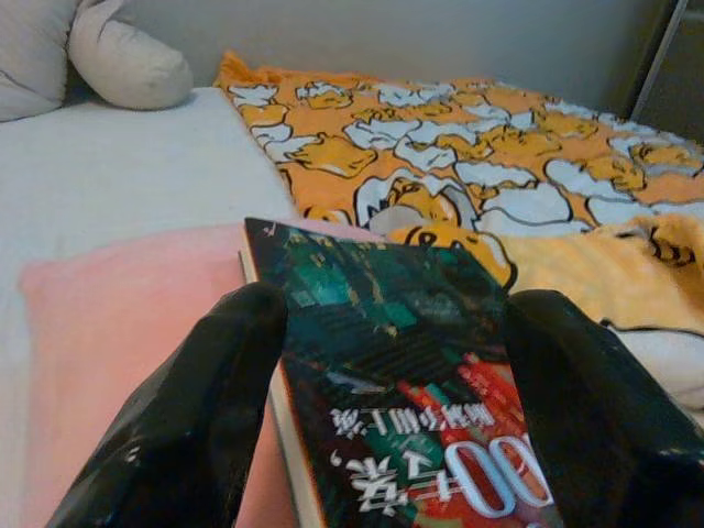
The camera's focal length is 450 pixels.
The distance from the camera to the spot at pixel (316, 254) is 22.3 cm.
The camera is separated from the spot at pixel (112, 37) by 81.2 cm.
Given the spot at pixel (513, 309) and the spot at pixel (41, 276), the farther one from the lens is the spot at pixel (41, 276).
